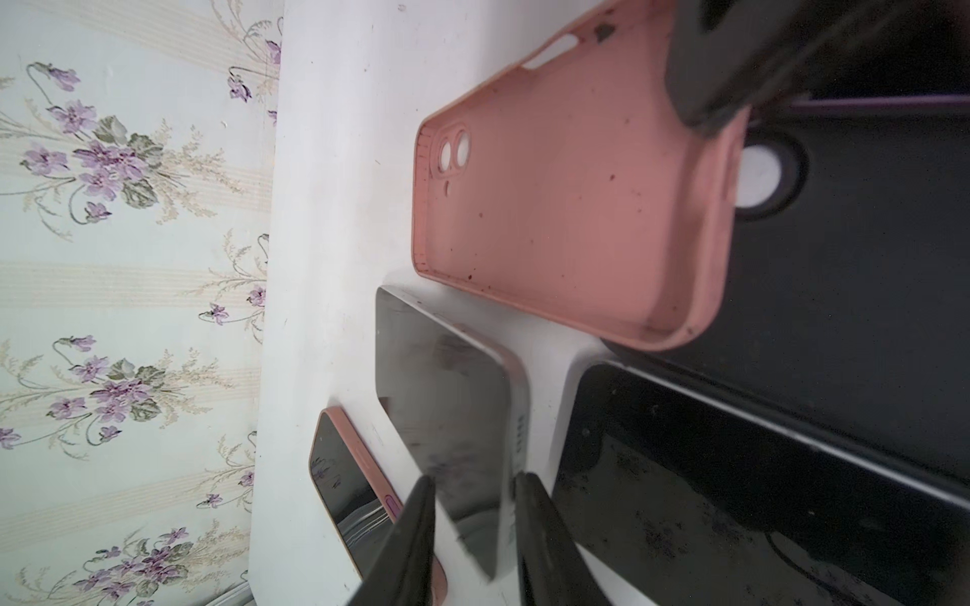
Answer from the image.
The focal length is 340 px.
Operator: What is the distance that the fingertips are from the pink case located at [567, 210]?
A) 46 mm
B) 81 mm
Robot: B
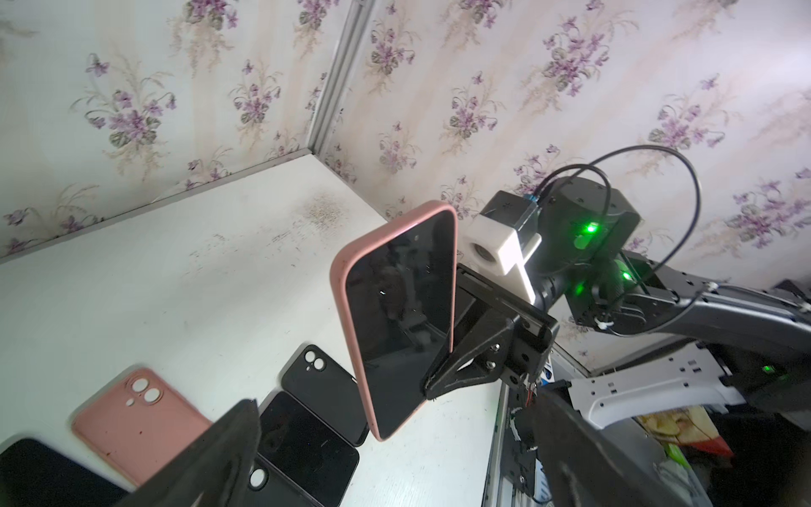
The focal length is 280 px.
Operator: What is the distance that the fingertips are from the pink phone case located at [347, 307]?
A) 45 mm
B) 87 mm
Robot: A
